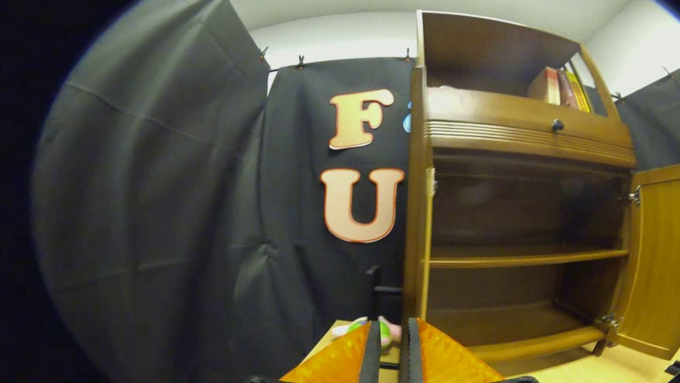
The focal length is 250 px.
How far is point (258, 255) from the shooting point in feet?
3.34

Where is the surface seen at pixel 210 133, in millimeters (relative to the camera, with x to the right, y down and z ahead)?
(-550, -273, 899)

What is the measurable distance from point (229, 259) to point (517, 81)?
138.1 cm

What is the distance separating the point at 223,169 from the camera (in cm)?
93.4

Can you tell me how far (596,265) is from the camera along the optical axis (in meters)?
0.36

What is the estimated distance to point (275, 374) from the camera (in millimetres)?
848

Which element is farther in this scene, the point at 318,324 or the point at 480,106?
the point at 318,324

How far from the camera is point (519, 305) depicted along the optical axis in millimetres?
584

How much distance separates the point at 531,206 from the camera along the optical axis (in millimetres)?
583

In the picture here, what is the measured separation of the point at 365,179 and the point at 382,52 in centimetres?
83.0

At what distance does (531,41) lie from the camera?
0.45 m

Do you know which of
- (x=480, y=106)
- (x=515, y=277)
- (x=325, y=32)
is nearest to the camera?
(x=480, y=106)

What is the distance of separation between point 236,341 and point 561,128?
1.29 metres

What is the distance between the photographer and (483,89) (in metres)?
0.71

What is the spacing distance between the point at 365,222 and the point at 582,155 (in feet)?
2.59

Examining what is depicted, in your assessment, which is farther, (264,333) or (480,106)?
(264,333)

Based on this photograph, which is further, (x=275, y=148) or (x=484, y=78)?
(x=275, y=148)

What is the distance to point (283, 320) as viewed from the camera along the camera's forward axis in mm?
988

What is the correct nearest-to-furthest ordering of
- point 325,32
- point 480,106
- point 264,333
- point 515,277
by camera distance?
point 480,106
point 515,277
point 264,333
point 325,32

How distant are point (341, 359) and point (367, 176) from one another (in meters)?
0.91

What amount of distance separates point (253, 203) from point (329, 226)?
365 millimetres

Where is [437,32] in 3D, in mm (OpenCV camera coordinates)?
(271, -597, 597)

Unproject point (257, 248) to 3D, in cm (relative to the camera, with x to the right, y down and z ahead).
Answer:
(-37.7, 27.4, 102.6)
